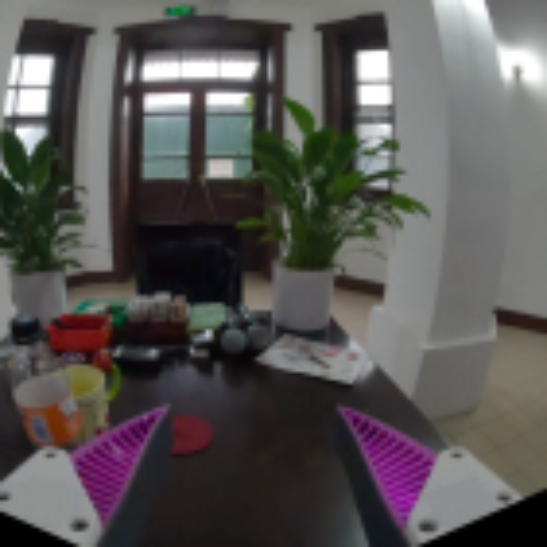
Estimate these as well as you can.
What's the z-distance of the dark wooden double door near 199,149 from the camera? about 3.62 metres
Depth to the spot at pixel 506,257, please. about 2.66 metres
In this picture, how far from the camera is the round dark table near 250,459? about 0.41 metres
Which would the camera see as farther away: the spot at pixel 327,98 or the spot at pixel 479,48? the spot at pixel 327,98
